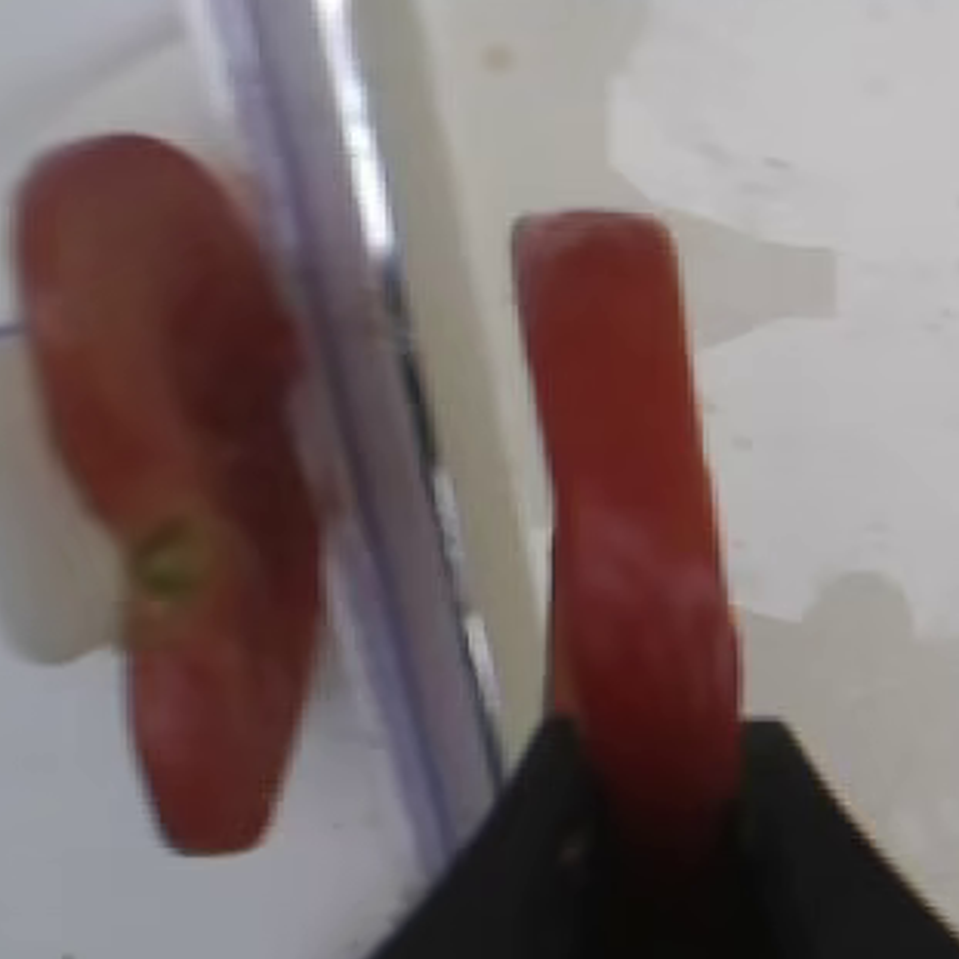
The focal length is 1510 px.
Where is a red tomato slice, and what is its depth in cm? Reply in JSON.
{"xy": [155, 328], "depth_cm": 17.7}
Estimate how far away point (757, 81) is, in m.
0.223
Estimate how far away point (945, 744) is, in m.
0.257
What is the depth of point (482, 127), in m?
0.222
